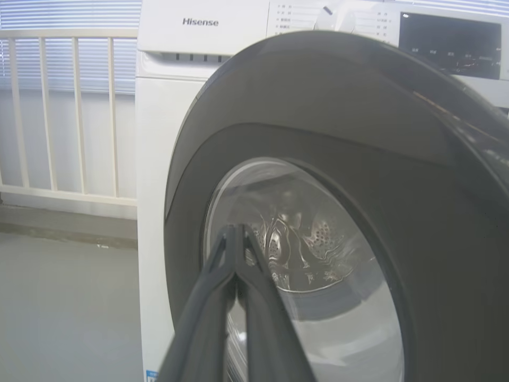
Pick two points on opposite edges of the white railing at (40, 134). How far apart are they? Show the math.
Real size ≈ 73.7 cm
Edge pixels: (39, 30), (42, 197)
Apparent size = √((42 - 39)² + (197 - 30)²) = 167 px
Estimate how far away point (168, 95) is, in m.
0.411
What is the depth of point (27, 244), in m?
1.228
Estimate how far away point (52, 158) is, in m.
1.189
